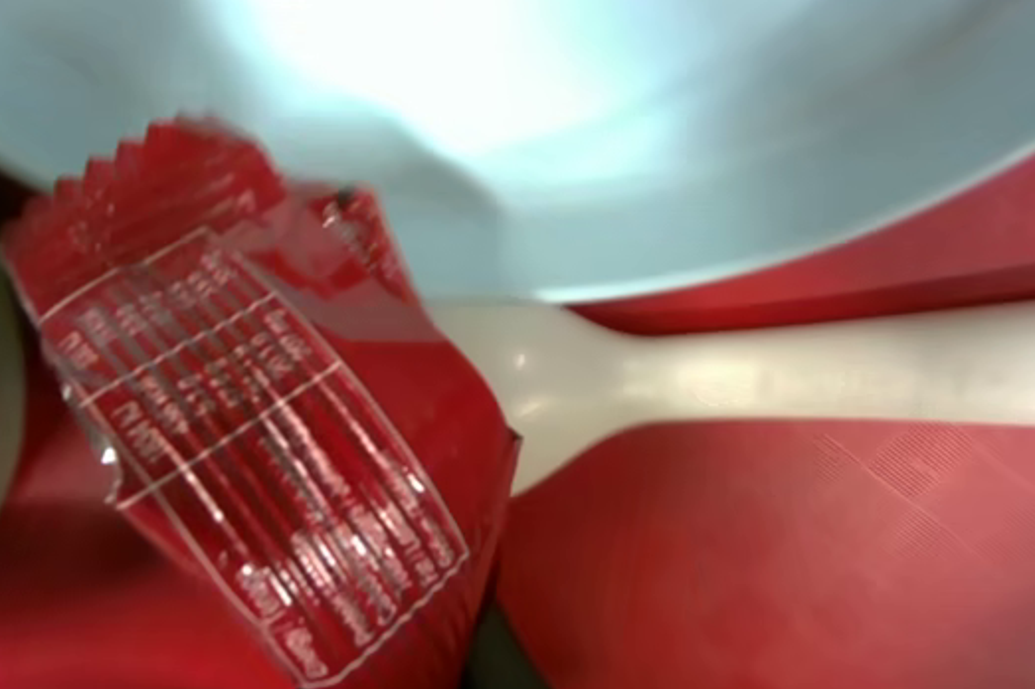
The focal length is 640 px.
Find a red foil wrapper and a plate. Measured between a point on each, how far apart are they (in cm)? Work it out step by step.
Red foil wrapper: pixel (285, 408), depth ≈ 5.5 cm
Plate: pixel (616, 141), depth ≈ 7.9 cm
Gap in the image plane ≈ 4.7 cm
Depth gap = 7.9 − 5.5 = 2.4 cm
Total distance = √(gap in the image plane² + depth gap²) = √(4.7² + 2.4²) = 5.3 cm
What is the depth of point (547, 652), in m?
0.107
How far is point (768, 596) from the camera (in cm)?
10.4
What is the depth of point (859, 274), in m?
0.088
